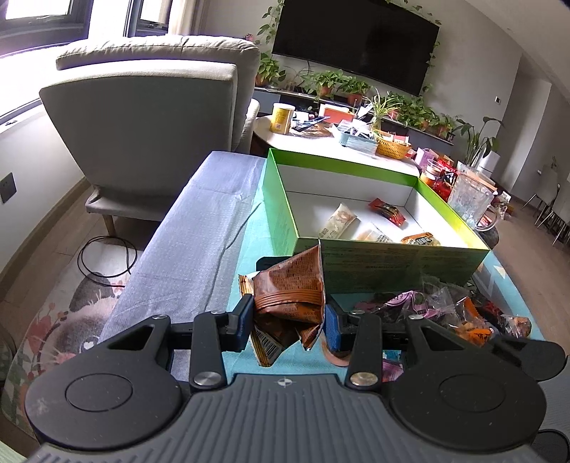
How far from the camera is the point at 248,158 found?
1.602ft

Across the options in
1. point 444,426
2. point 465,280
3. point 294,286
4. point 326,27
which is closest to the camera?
point 444,426

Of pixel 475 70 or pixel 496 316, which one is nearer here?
pixel 496 316

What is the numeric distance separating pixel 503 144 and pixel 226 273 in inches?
176.01

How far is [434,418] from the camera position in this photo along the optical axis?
0.04 m

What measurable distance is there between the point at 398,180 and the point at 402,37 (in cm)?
260.0

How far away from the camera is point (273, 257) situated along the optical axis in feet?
0.71

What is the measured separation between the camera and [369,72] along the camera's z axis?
7.202 feet

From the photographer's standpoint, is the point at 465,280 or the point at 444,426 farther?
the point at 465,280

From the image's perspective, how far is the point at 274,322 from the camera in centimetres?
13.6

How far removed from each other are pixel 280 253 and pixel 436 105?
10.252 feet

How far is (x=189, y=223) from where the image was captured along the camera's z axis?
0.31 m

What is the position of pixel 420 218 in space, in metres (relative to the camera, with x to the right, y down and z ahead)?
(0.238, -0.035, 0.424)

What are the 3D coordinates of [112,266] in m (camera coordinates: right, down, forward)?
(-0.628, 0.102, 0.830)

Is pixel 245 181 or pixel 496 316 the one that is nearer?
pixel 496 316

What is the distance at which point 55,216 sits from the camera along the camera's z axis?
2.948 feet

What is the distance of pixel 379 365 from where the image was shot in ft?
0.21

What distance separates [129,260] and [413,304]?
37.63 inches

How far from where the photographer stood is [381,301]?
26.0cm

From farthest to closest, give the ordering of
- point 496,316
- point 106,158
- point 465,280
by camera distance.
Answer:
point 106,158 → point 465,280 → point 496,316

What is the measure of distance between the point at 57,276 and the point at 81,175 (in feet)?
2.15

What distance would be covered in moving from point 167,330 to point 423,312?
207 mm

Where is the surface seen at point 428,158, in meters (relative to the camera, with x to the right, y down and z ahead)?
(1.459, -0.818, 2.341)
